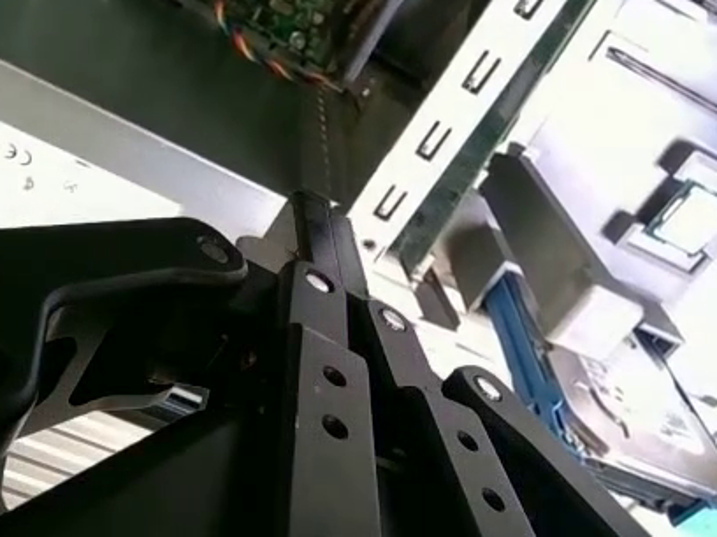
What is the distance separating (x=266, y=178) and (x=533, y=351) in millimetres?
172

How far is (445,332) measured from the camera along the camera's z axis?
0.962ft

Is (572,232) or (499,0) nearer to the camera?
(499,0)

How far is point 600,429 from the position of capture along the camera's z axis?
1.019 ft

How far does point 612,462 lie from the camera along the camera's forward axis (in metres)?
0.297

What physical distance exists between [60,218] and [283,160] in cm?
7.7

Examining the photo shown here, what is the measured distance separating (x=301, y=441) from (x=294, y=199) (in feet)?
0.288

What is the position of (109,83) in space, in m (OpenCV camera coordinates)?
(-0.079, -0.059, 0.214)

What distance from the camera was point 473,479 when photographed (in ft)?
0.280

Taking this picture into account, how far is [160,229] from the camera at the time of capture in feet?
0.345

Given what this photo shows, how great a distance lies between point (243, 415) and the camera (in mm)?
87

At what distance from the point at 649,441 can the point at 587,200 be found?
0.450 ft

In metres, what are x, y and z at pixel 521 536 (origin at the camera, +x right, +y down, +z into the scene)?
(0.018, 0.030, 0.080)

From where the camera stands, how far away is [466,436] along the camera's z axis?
96 mm

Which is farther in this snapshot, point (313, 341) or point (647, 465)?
point (647, 465)

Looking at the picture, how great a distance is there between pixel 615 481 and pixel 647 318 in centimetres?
13.5

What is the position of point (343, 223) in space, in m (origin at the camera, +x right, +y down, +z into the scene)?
(-0.003, -0.010, 0.150)

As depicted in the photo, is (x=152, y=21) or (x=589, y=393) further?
(x=589, y=393)

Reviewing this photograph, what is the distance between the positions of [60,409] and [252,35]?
0.272 m

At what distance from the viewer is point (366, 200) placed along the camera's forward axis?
0.203 m

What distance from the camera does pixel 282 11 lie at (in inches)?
12.70

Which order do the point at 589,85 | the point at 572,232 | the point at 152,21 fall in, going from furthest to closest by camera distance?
the point at 589,85 > the point at 572,232 > the point at 152,21

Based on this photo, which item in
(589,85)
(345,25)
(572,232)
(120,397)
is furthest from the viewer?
(589,85)
